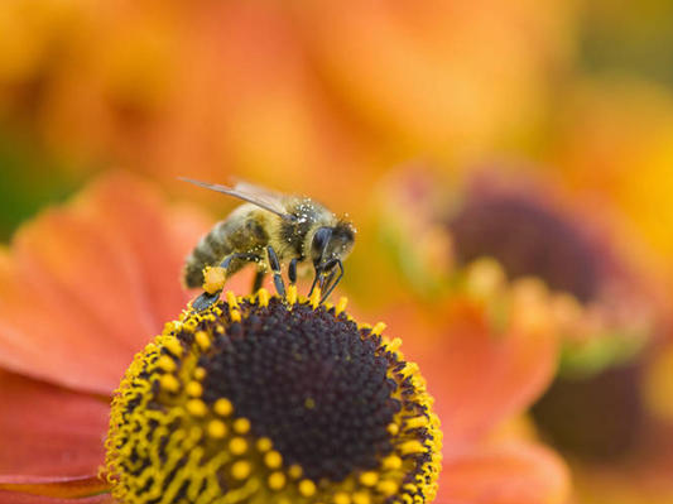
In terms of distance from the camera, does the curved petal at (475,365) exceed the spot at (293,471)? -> Yes
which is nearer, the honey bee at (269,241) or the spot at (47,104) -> The nearer one is the honey bee at (269,241).
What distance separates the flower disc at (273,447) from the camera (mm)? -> Depth: 116mm.
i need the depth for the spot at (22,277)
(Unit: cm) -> Maybe 13.0cm.
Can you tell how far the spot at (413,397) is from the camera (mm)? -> Somewhere near 124mm.
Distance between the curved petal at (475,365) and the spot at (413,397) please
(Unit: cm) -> That's roughly 2.5cm.
